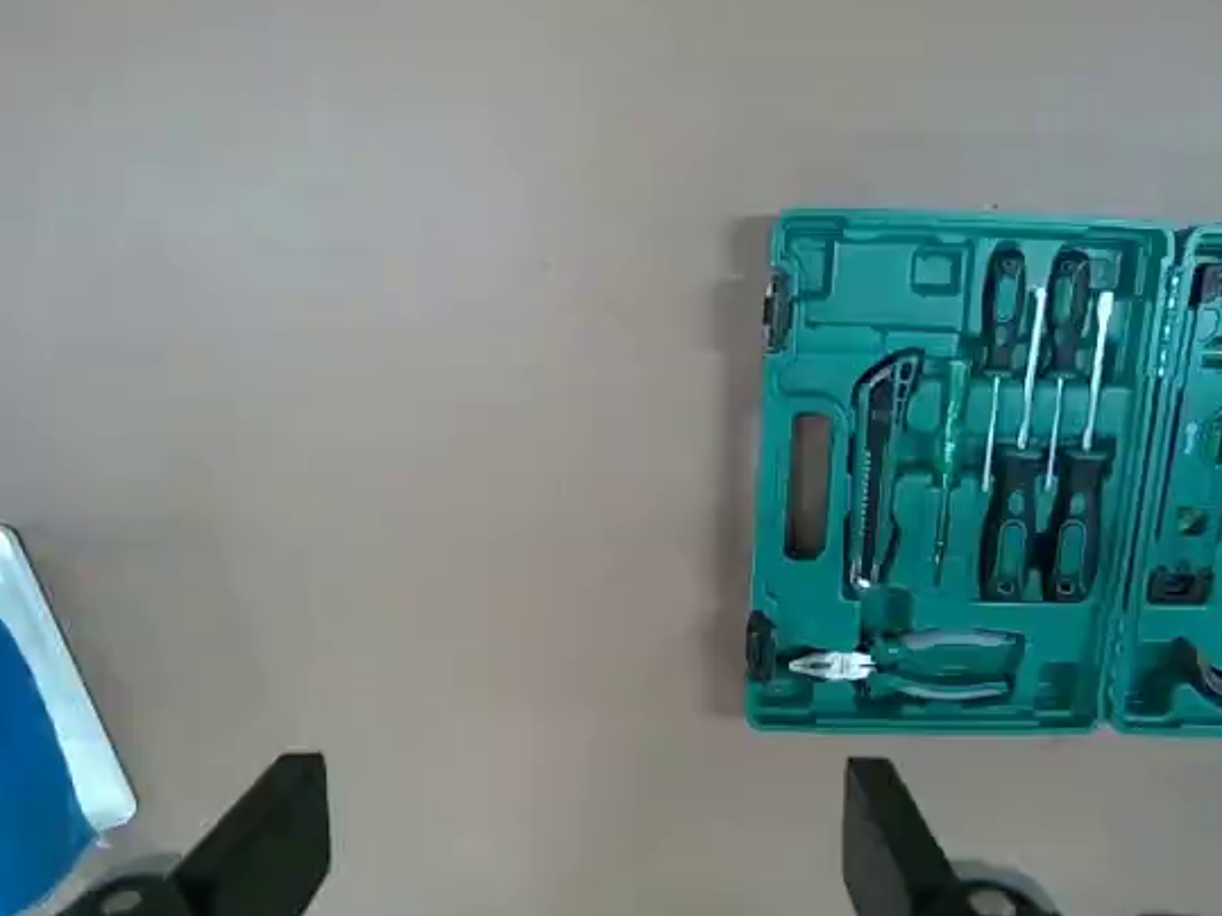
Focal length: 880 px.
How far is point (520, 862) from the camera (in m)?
0.676
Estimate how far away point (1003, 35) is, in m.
0.555
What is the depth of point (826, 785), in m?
0.666
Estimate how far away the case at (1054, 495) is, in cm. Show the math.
True span ~ 35.6 cm
Edge pixels: (1052, 731), (1057, 218)
Span in the image = sqrt((1057 - 1052)**2 + (731 - 218)**2) = 513 px
Distance = focal length * true span / span in the image = 880 * 35.6 / 513 = 61.1 cm
